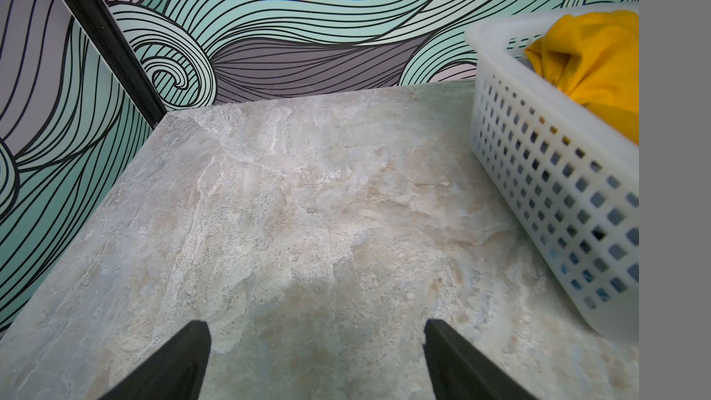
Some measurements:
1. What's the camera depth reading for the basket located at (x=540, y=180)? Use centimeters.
About 14.6 cm
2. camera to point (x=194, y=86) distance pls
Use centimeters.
About 40.2 cm
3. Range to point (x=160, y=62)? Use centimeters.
About 37.6 cm
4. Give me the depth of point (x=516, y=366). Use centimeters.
About 13.2 cm
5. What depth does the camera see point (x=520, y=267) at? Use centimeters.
About 16.7 cm
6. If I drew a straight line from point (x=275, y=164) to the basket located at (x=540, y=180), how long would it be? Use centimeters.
About 23.2 cm
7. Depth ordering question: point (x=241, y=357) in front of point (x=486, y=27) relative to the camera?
Yes
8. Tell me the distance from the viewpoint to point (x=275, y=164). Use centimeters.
About 26.7 cm
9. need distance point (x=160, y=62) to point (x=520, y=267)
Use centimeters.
About 53.6 cm
